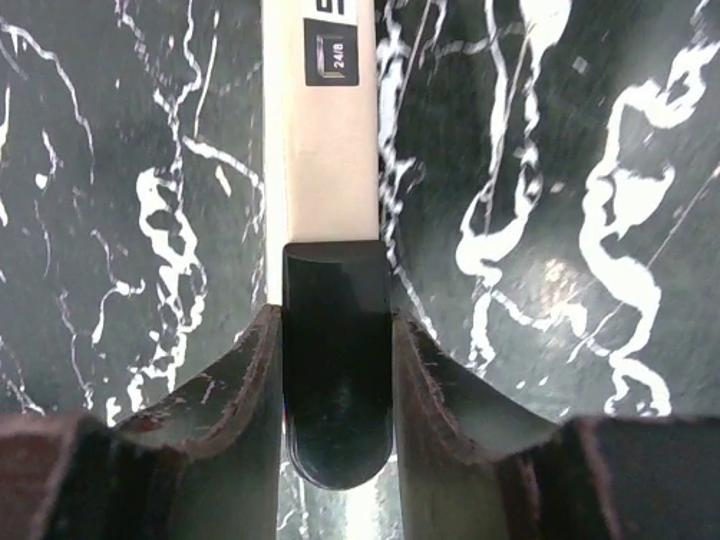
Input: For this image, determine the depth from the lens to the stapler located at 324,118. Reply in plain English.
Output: Measured from the camera, the stapler located at 324,118 is 14.3 centimeters away.
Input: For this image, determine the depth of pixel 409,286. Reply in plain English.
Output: Measured from the camera, pixel 409,286 is 20.6 centimeters away.
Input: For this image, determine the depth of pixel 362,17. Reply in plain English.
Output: Measured from the camera, pixel 362,17 is 14.5 centimeters away.
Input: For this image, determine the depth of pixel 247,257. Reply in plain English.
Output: Measured from the camera, pixel 247,257 is 22.2 centimeters away.
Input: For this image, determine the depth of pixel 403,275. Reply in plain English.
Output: Measured from the camera, pixel 403,275 is 20.5 centimeters away.
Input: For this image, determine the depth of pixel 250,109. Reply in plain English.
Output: Measured from the camera, pixel 250,109 is 19.7 centimeters away.
